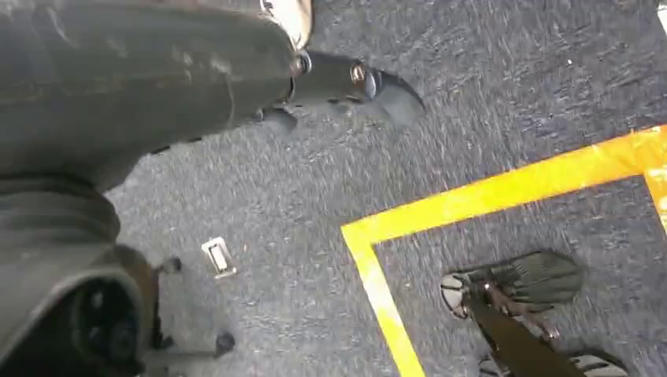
Relative to the camera, the surface at (215, 166) is deeper than the surface at (475, 178) by 310 mm.
In this image, the depth of the surface at (306, 251) is roughly 848 mm.
The real-world distance between the surface at (638, 27) and the surface at (615, 99) is approximately 98 mm.
Measured in 3D, the distance from the surface at (215, 166) to the surface at (306, 251) is 353 mm.
Taking depth into account, the surface at (475, 178) and the surface at (565, 144) are 149 mm apart.
